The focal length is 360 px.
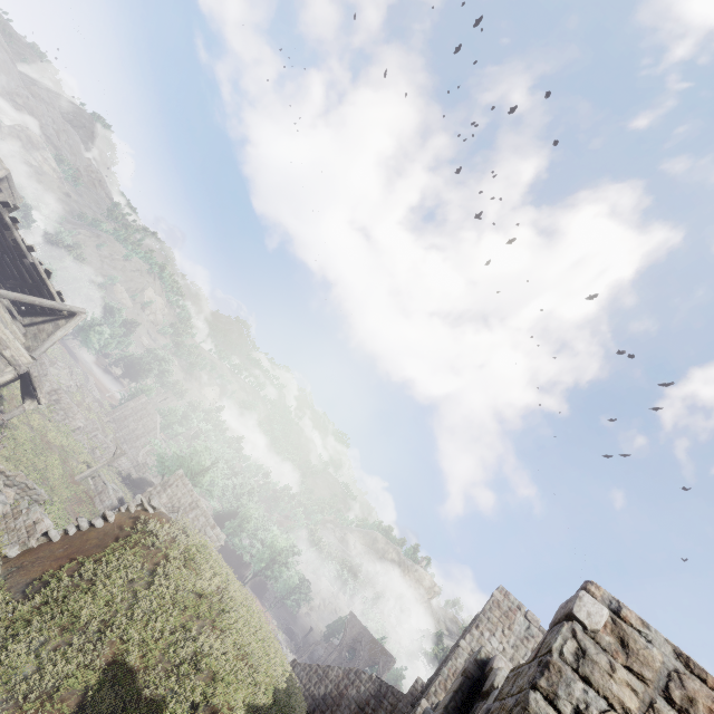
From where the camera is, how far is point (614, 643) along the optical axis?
3.06 metres

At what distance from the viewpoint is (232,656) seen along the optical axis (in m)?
7.41

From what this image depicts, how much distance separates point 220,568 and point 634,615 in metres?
10.2

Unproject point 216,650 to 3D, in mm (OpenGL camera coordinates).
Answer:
(-2925, -6140, -7457)

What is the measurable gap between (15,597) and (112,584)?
1.68 metres

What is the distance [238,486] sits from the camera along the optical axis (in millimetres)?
77875

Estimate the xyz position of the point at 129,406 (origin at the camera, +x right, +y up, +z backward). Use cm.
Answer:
(-3625, -793, -5700)

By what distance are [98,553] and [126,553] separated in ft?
2.03

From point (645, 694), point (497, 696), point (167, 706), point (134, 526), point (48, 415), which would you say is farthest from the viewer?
point (48, 415)

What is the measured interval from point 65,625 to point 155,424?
175 ft

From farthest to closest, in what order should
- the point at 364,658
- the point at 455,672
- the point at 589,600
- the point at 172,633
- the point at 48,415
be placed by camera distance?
the point at 364,658 → the point at 48,415 → the point at 455,672 → the point at 172,633 → the point at 589,600

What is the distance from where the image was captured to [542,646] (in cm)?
333

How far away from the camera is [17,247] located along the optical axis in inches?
816

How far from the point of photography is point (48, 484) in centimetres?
2084

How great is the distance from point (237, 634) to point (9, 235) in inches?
984

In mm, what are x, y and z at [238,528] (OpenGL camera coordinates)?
(-16859, -24299, -50656)

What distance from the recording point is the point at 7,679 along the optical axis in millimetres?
5691

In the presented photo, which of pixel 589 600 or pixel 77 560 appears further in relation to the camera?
pixel 77 560

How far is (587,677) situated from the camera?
2.89 meters

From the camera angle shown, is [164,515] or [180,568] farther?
[164,515]

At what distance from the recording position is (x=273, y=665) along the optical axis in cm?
855

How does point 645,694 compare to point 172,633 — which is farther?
point 172,633

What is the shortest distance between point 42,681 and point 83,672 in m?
0.54
